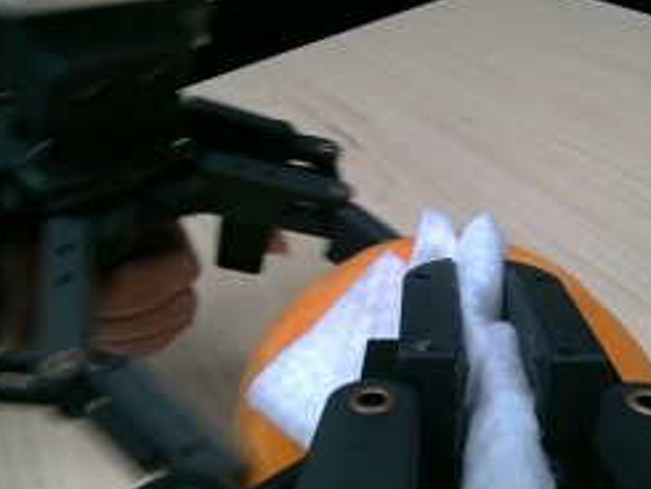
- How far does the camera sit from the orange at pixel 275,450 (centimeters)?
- Roughly 10.5 cm
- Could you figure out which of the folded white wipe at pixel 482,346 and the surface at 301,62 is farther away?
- The surface at 301,62
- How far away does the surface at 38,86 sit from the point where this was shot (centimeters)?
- Roughly 16.0 cm
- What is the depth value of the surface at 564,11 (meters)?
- Roughly 0.551 m
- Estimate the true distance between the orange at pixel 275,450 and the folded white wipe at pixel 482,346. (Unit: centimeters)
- Roughly 4.3 cm
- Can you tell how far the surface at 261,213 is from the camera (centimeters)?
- Roughly 19.6 cm
